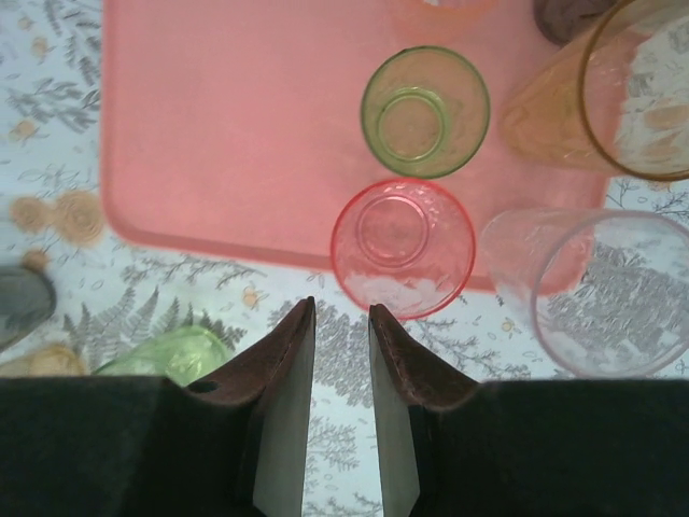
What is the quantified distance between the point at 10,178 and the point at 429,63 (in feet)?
1.102

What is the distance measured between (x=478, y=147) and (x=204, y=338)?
24.7 centimetres

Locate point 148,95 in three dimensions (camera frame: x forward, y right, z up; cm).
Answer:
(31.8, -15.1, 12.2)

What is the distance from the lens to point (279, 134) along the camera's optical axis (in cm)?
32.1

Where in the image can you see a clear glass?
[604, 291]

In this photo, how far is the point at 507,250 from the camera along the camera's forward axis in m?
0.256

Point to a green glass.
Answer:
(424,112)

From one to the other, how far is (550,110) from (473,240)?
0.078m

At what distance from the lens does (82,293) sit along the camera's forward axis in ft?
1.163

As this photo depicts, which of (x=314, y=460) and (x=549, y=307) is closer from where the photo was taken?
(x=549, y=307)

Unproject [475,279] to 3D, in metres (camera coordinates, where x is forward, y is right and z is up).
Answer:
(0.337, 0.102, -0.018)

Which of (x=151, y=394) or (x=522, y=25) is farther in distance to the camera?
(x=522, y=25)

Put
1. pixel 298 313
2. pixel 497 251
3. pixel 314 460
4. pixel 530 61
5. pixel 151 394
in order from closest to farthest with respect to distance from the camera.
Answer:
pixel 151 394 → pixel 298 313 → pixel 497 251 → pixel 530 61 → pixel 314 460

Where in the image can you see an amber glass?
(635,86)

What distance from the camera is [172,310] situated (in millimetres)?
354

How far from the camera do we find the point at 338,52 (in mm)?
308

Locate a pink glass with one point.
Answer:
(403,248)

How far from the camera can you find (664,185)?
321 mm

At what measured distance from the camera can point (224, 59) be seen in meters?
0.312

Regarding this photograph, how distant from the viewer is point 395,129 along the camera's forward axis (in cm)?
31.6

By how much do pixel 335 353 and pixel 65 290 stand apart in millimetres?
234
